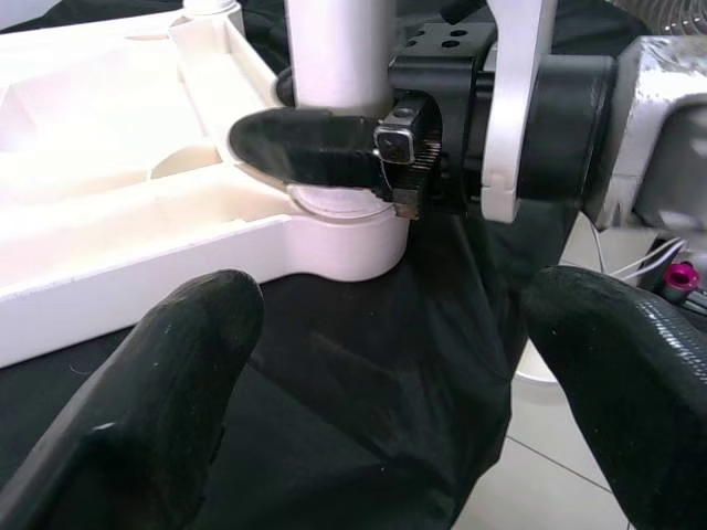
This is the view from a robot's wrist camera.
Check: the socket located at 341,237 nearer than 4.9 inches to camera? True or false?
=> false
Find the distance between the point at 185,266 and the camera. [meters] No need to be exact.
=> 0.17 meters
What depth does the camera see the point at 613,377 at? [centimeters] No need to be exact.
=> 7 centimeters
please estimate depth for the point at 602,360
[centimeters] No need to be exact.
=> 7 centimeters
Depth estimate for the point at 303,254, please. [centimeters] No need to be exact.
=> 19 centimeters
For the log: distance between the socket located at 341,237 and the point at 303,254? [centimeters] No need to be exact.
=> 2 centimeters
